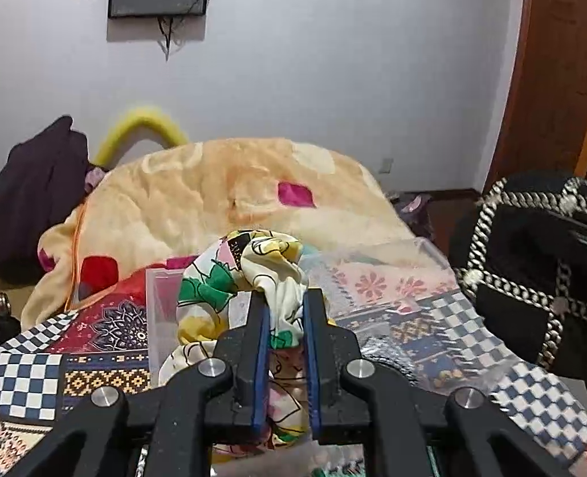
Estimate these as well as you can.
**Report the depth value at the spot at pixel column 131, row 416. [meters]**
Estimated at 0.068 meters.

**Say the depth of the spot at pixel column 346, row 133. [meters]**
The spot at pixel column 346, row 133 sits about 1.726 meters away.

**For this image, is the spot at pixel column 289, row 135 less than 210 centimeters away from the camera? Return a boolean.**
True

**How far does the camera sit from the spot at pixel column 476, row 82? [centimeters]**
Depth: 182.6 centimeters.

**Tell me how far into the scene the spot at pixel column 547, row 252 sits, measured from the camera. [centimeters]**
It's roughly 13.2 centimeters from the lens.

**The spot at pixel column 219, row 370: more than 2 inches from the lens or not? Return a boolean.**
True

